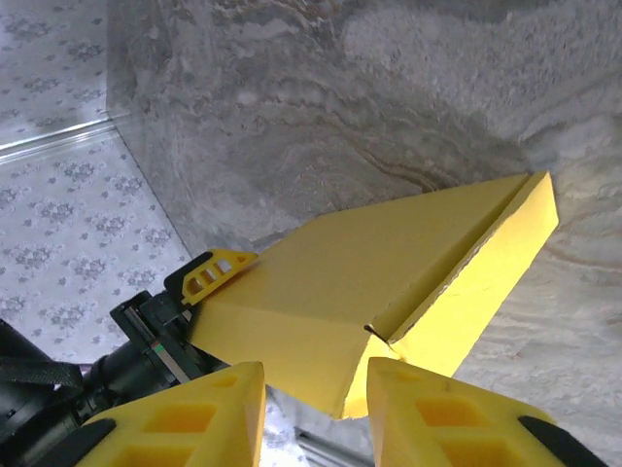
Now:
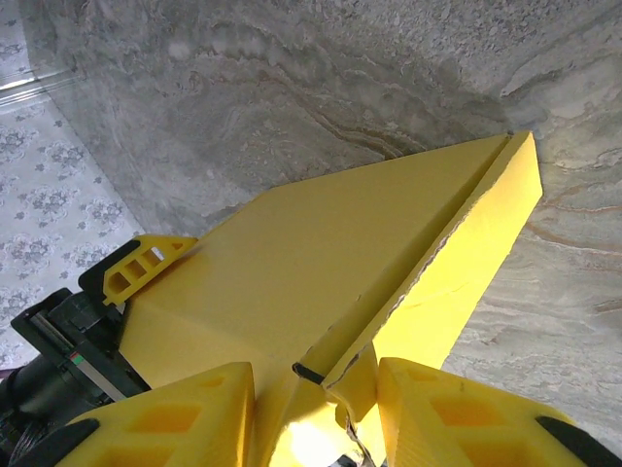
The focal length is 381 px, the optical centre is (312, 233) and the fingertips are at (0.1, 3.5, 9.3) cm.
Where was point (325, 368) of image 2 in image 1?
[388, 330]
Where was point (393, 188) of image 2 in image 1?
[430, 212]
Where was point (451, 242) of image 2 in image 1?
[483, 251]
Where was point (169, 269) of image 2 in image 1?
[233, 278]
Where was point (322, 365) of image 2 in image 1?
[386, 328]
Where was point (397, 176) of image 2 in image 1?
[434, 204]
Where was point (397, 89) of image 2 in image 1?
[434, 134]
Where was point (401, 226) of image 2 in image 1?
[439, 237]
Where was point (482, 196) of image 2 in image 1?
[508, 218]
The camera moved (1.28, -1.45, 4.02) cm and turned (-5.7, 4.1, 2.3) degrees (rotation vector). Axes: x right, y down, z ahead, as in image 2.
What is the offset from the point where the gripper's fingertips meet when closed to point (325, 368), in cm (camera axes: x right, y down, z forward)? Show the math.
Match in image 1: (388, 330)
Lens distortion: small
Without the rotation = (388, 330) rotated by (5.7, -4.1, -2.3) degrees = (362, 287)
Disparity in y = 287 - 368 = -81 px
Pixels from centre = 287 - 233 = 54 px
Depth = (focal length * move down - pixels from centre * move ahead) / disparity = (381 * (-1.45) - 54 * 4.02) / (-81) = (-552.45 - 217.08) / (-81) = -769.53 / (-81) = 9.5 cm
Right of the camera = (x - centre x) * depth / focal length = (325 - 312) * 9.5 / 381 = 0.3 cm
Down from the camera = (y - centre y) * depth / focal length = (368 - 233) * 9.5 / 381 = 3.4 cm
Offset = (right, down, depth) - fingertips = (0.3, 3.4, 9.5) - (0.1, 3.5, 9.3) = (0.2, -0.1, 0.2) cm
Between the fingers? yes
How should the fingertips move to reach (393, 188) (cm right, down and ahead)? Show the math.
Match in image 1: (430, 212)
Lens distortion: small
Without the rotation = (430, 212) rotated by (5.7, -4.1, -2.3) degrees = (400, 170)
Disparity in y = 170 - 188 = -18 px
Pixels from centre = 170 - 233 = -63 px
Depth = (focal length * move down - pixels from centre * move ahead) / disparity = (381 * (-1.45) - (-63) * 4.02) / (-18) = (-552.45 - (-253.26)) / (-18) = -299.19 / (-18) = 16.6 cm
Right of the camera = (x - centre x) * depth / focal length = (393 - 312) * 16.6 / 381 = 3.5 cm
Down from the camera = (y - centre y) * depth / focal length = (188 - 233) * 16.6 / 381 = -2.0 cm
Offset = (right, down, depth) - fingertips = (3.5, -2.0, 16.6) - (0.1, 3.5, 9.3) = (3.4, -5.5, 7.3) cm
Between the fingers? no
